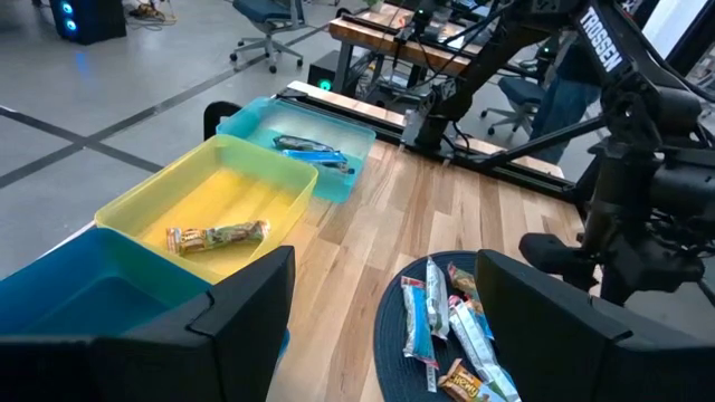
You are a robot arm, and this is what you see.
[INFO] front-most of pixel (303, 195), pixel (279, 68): Pixel (303, 195).
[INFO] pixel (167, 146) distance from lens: 209.5 cm.
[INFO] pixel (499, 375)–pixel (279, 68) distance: 342.9 cm.
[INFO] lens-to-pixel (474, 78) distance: 67.6 cm.
